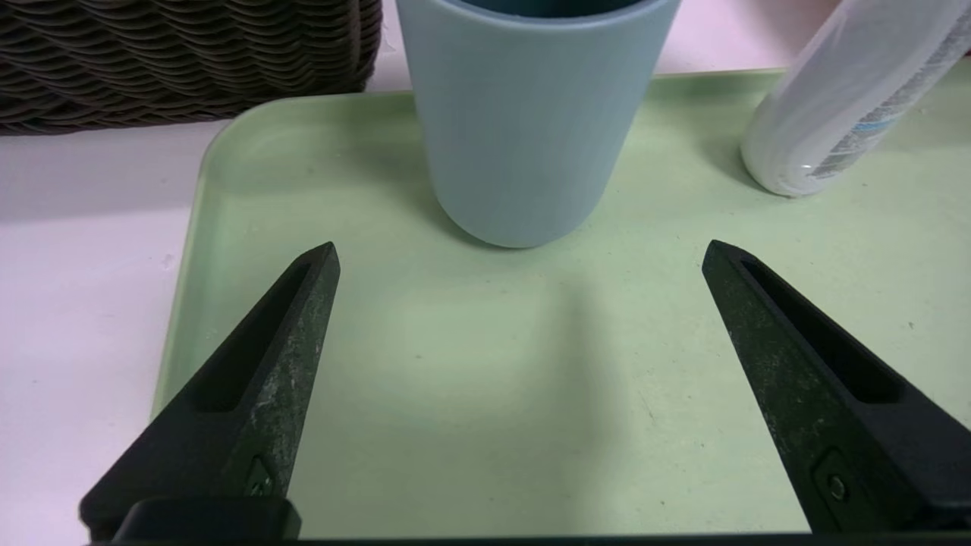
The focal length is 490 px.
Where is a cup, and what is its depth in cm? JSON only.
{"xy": [532, 121], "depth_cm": 12.0}
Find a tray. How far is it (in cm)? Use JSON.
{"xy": [486, 424], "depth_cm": 16.5}
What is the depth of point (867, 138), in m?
0.173
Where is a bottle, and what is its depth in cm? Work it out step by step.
Position in the image: (849, 98)
Edges: (812, 38), (895, 122)
Size in the image = √((895 - 812)² + (122 - 38)²) = 118 px
Physical size ≈ 4.0 cm
Distance = focal length · physical size / size in the image = 490 · 4.0 / 118 = 16.6 cm
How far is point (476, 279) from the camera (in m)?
0.190
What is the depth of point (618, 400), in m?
0.168
